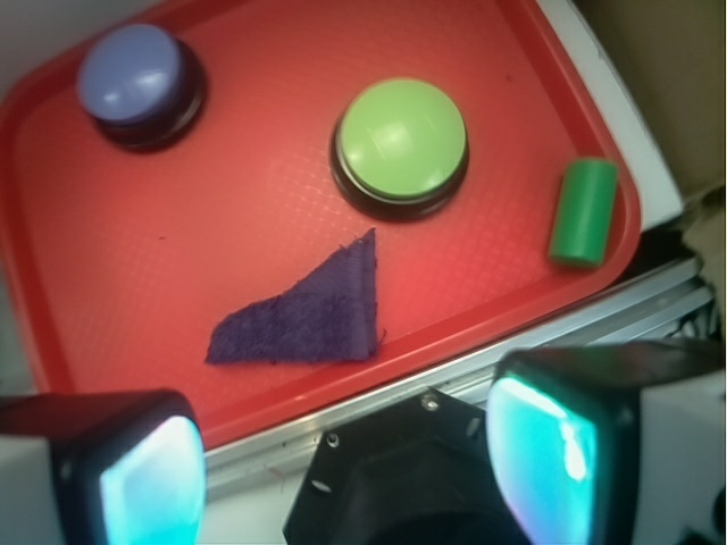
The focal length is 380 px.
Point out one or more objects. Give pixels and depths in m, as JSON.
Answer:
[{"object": "cloth", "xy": [309, 309], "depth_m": 0.229}]

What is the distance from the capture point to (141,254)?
0.247m

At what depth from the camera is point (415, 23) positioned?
0.256 meters

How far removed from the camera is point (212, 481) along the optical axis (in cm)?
22.7

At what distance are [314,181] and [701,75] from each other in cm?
24.8

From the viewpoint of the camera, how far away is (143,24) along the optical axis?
23.5 centimetres

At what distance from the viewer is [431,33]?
0.837 feet

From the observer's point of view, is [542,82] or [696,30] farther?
[542,82]

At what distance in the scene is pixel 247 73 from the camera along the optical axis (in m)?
0.257

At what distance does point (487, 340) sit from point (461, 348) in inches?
0.66

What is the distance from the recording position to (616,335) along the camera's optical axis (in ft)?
0.745

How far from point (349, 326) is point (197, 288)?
0.103m

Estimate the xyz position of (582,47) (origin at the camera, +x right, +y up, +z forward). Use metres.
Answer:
(0.171, 0.167, 0.251)

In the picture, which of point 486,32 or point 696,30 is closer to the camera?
point 696,30

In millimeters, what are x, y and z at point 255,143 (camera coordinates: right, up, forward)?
(-61, 91, 251)

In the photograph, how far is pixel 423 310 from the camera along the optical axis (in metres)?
0.237

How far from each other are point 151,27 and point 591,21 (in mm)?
312

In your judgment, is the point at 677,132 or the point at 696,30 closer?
the point at 696,30
